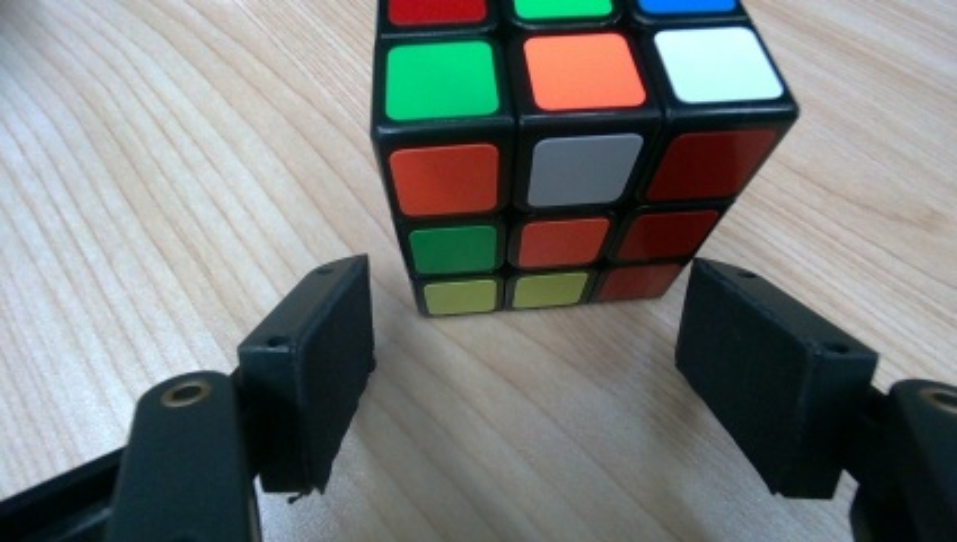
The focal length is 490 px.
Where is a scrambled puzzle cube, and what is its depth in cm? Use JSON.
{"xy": [583, 118], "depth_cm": 5.6}
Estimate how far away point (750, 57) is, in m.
0.060
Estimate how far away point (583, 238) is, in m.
0.077
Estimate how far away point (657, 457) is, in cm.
9.5
